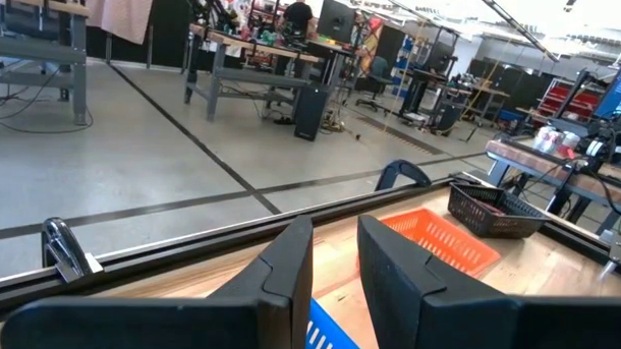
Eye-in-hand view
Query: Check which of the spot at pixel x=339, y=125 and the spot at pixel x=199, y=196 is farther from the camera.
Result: the spot at pixel x=339, y=125
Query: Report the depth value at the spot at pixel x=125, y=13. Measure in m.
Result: roughly 3.69 m
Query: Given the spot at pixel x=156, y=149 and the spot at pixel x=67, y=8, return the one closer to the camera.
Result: the spot at pixel x=67, y=8
